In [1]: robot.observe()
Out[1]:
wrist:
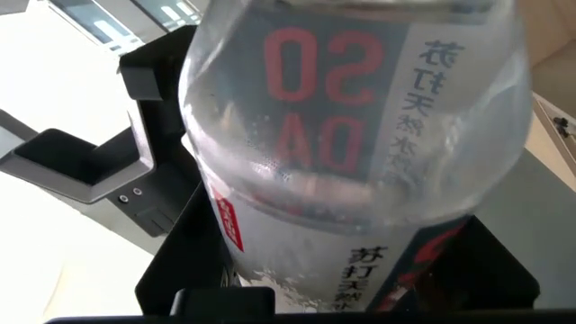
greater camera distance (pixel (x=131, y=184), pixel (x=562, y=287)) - pixel (x=562, y=287)
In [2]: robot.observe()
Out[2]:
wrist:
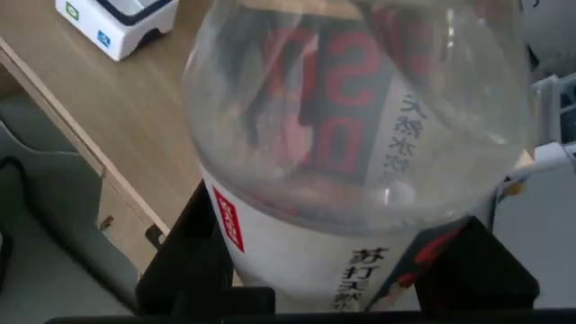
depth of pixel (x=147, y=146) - 39 centimeters
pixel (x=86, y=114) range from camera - 36 centimeters
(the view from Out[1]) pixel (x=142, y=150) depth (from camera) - 21 centimeters
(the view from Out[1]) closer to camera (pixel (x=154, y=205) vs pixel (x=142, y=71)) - pixel (x=142, y=71)
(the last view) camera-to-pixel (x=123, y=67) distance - 40 centimeters
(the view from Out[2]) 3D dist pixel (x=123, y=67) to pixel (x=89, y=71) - 4 centimeters
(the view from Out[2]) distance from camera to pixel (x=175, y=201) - 39 centimeters
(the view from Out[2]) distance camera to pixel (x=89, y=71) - 38 centimeters
